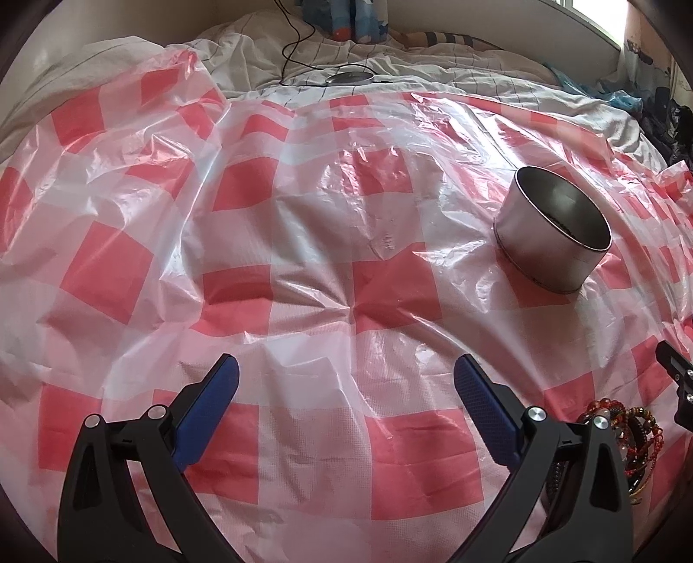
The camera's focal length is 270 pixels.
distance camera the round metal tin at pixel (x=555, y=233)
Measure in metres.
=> It's about 0.13 metres away.
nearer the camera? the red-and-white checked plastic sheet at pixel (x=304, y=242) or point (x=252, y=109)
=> That's the red-and-white checked plastic sheet at pixel (x=304, y=242).
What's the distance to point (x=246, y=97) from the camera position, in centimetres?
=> 42 centimetres, roughly.
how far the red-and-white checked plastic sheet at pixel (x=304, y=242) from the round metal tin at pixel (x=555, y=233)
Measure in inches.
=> My estimate is 7 inches.
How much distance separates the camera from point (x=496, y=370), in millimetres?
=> About 131 millimetres.
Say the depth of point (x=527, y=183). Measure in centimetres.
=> That's 18 centimetres.
